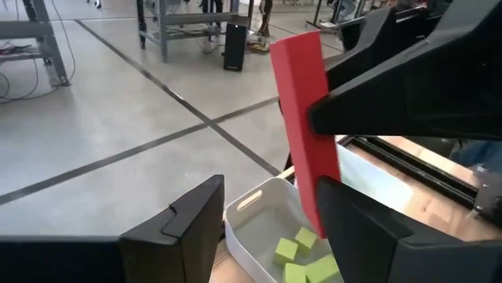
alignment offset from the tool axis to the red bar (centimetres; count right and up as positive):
(0.6, 5.5)
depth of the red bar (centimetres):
9.4
